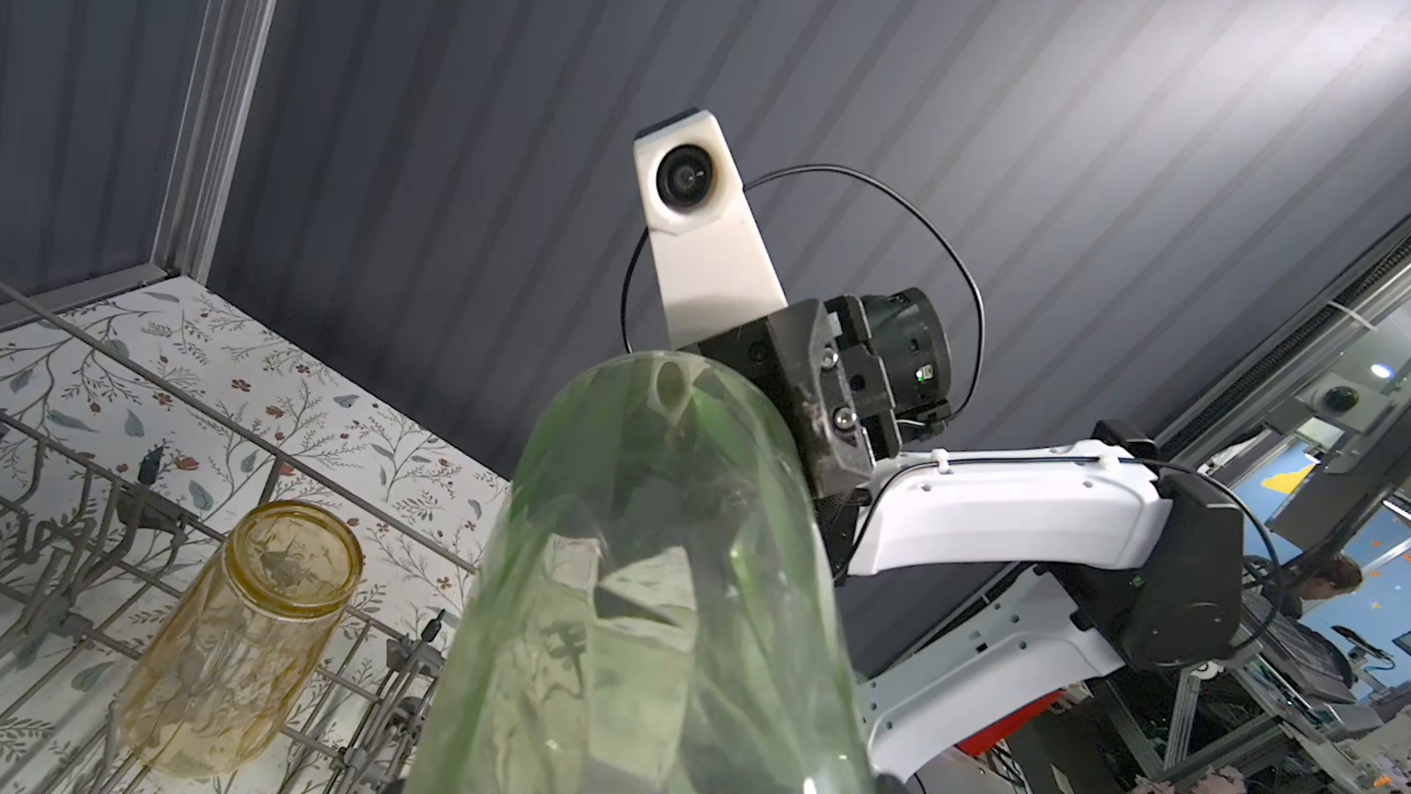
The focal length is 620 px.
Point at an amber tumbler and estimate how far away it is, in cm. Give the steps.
Pixel: (205, 701)
Edge pixels: (160, 770), (328, 513)
Size in pixels = √((328 - 160)² + (770 - 513)²) = 307 px
Real size ≈ 15.2 cm
Distance from the camera = focal length · real size / size in pixels = 620 · 15.2 / 307 = 30.7 cm
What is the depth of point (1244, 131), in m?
0.542
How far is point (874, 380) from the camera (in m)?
0.234
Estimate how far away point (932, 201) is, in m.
0.594
